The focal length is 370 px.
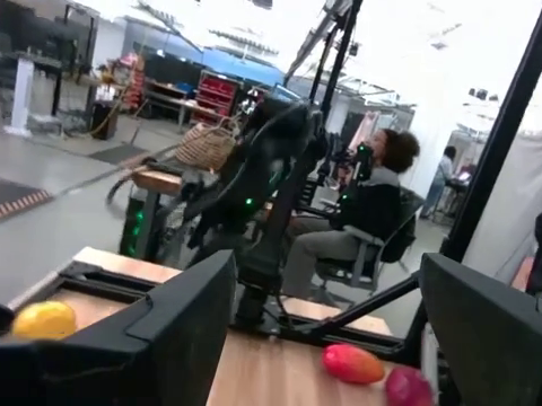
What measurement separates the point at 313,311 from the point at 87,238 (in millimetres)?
2444

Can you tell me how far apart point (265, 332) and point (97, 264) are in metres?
0.396

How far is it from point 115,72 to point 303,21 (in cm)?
272.5

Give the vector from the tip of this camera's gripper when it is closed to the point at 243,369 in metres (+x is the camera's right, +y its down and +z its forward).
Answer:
(-0.066, 0.269, 0.528)

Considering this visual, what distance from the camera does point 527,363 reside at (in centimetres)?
6.1

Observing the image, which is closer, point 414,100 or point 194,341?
point 194,341

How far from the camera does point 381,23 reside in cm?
457.5

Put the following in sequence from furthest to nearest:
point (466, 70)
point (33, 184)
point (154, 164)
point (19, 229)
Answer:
point (466, 70) > point (33, 184) > point (19, 229) > point (154, 164)

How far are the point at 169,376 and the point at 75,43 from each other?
6.070 m

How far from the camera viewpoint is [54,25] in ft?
16.558

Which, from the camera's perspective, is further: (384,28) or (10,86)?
(10,86)

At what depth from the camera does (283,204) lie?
0.657 meters

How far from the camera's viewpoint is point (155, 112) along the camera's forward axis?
5468 mm

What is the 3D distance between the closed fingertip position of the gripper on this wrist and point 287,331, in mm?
690

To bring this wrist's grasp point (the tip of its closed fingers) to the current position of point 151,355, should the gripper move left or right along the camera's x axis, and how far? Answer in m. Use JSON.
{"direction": "left", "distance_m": 0.038}

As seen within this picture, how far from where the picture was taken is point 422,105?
4708 millimetres

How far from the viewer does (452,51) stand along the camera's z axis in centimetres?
441.1

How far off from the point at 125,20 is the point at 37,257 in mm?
4022

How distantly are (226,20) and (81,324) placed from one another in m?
5.182

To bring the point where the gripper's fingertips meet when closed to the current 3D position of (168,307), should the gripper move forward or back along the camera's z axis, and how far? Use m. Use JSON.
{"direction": "back", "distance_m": 0.037}

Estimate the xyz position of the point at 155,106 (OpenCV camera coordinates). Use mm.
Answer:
(-1661, -1397, 5447)

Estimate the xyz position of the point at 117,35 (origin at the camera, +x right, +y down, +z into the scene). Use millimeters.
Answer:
(-2113, -2330, 5255)

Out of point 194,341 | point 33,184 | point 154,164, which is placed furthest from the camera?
point 33,184

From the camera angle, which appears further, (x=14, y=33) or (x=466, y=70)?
(x=14, y=33)

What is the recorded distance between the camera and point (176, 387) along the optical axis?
6.7cm

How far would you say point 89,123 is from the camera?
5495 mm

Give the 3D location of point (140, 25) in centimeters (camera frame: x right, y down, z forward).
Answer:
(-178.8, -245.5, 519.8)
